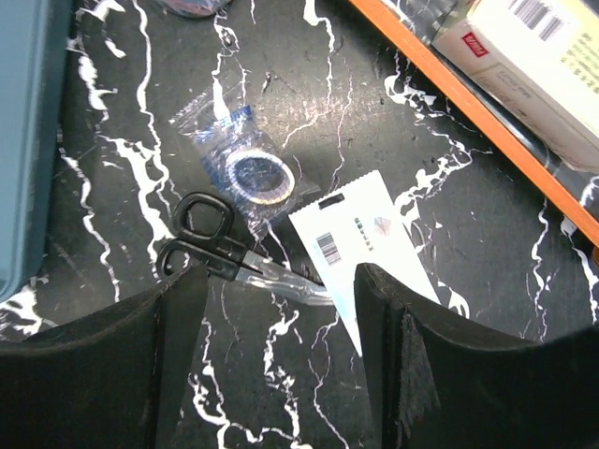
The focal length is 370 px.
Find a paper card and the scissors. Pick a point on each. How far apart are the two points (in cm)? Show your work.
Paper card: at (352, 226), depth ≈ 22.1 cm
Scissors: at (227, 259), depth ≈ 22.4 cm
Gap in the image plane ≈ 7.8 cm
Depth gap = 22.4 - 22.1 = 0.3 cm
Straight-line distance = √(gap in the image plane² + depth gap²) = √(7.8² + 0.3²) = 7.8 cm
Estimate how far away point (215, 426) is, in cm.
24.8
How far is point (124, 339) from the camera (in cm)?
7.5
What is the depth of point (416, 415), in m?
0.080
